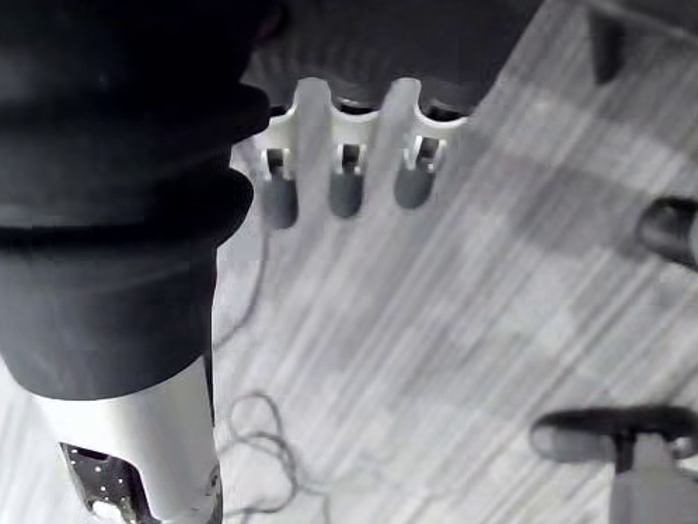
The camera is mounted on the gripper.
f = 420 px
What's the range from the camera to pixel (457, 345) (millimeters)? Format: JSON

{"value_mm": 632}

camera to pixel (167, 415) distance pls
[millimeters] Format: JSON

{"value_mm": 67}

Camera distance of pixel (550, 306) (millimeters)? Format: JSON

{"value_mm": 576}

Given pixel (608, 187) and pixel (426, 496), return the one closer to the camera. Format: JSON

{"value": "pixel (608, 187)"}

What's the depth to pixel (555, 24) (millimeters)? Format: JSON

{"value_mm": 577}

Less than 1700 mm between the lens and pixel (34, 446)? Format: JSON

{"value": true}

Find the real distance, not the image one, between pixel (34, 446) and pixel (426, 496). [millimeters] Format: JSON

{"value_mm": 1223}

